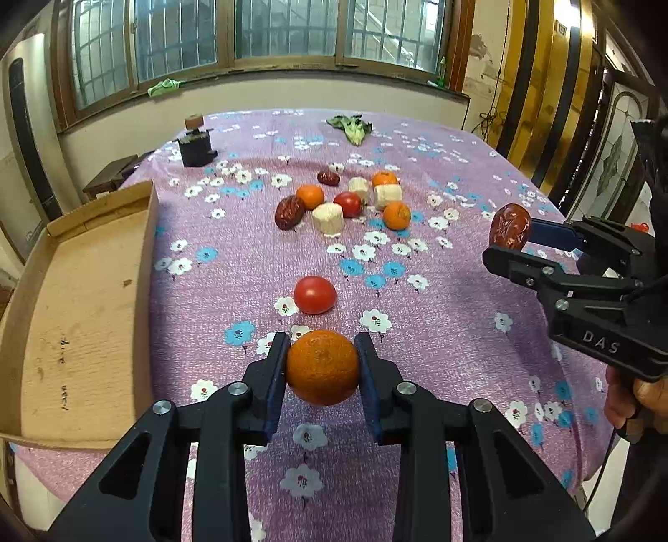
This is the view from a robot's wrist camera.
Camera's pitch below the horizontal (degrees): 48
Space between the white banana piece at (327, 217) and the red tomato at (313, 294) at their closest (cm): 8
